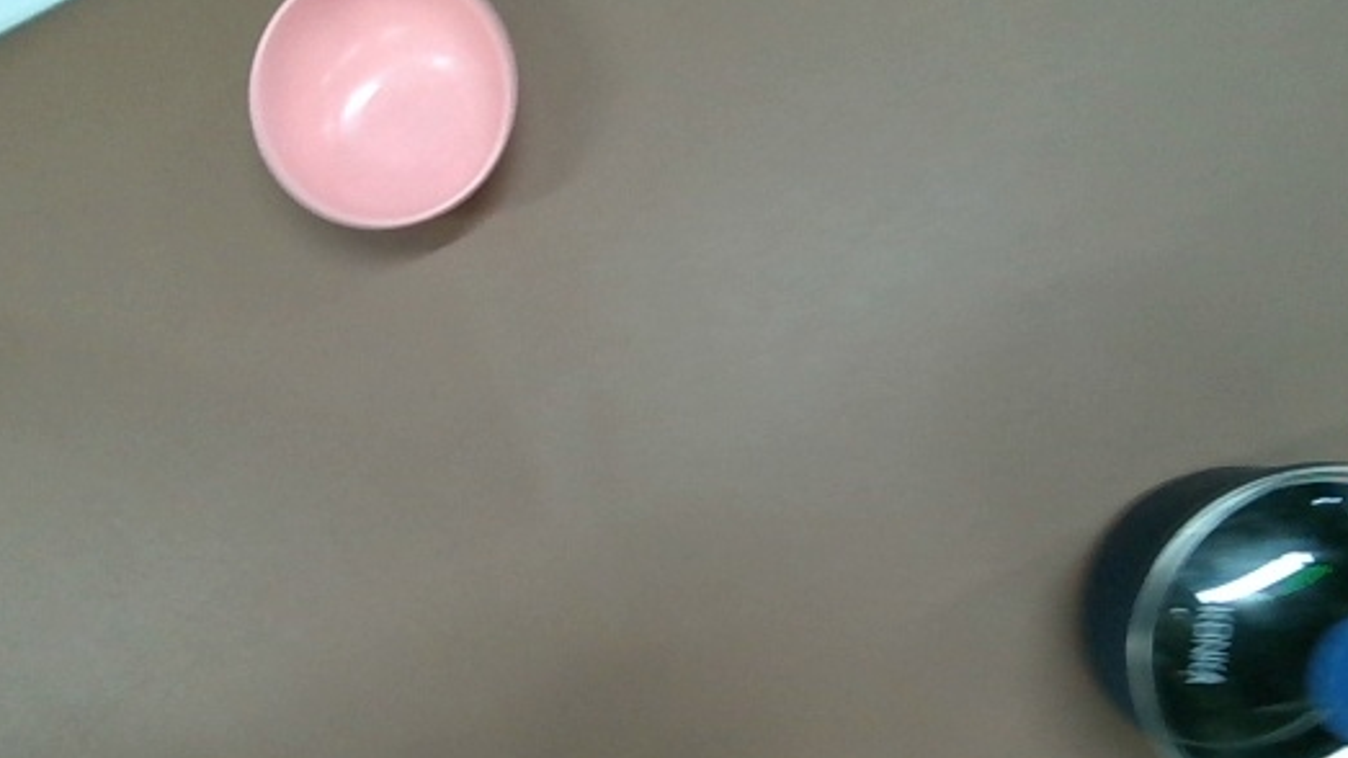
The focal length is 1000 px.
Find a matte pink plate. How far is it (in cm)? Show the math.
Location: (385, 78)
Endpoints: (251, 91), (514, 91)
Span in the image = 514 - 251 = 263 px
Physical span ≈ 13.5 cm
Depth = focal length * physical span / span in the image = 1000 * 13.5 / 263 = 51.3 cm
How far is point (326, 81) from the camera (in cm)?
53.1
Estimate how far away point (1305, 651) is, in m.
0.44
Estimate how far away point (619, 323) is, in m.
0.55
